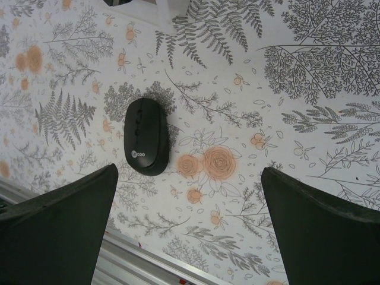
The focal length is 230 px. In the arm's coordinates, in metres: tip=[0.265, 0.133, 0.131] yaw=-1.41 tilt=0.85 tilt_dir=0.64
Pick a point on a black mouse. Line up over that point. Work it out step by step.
Black mouse: at (146, 136)
Where the gripper would land: (242, 146)
Gap right in the picture ≈ -0.106 m
Gap up in the picture ≈ 0.007 m
Picture right, in the arm's axes = (cos(yaw), sin(yaw)) = (cos(-1.41), sin(-1.41)) = (0.160, -0.987)
Picture up, in the arm's axes = (-sin(yaw), cos(yaw)) = (0.987, 0.160)
Move = gap right * picture right + gap up * picture up = -0.106 * (0.160, -0.987) + 0.007 * (0.987, 0.160) = (-0.010, 0.106) m
Target = tip + move = (0.265, 0.133) + (-0.010, 0.106) = (0.255, 0.239) m
Distance to move = sqrt((-0.010)^2 + 0.106^2) = 0.106 m
Lined up already (within 0.02 m)? 0.106 >= 0.02, so no
